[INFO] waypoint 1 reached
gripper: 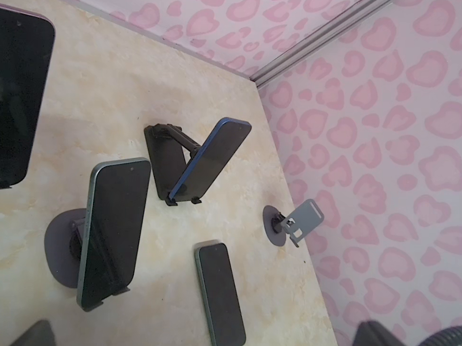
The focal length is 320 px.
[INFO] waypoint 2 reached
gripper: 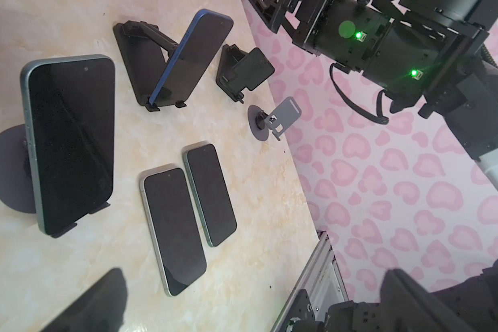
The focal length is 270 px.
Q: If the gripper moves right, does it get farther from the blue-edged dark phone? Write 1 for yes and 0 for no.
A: 1
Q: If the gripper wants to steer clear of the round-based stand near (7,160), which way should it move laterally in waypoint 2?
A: right
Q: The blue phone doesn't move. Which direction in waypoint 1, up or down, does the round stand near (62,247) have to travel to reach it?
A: up
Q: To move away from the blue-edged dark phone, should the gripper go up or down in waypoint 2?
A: down
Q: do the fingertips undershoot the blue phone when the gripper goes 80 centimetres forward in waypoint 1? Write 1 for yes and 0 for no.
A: 0
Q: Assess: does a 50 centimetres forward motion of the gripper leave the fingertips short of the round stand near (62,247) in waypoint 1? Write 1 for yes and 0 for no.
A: 0
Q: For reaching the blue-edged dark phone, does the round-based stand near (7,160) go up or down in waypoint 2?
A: up
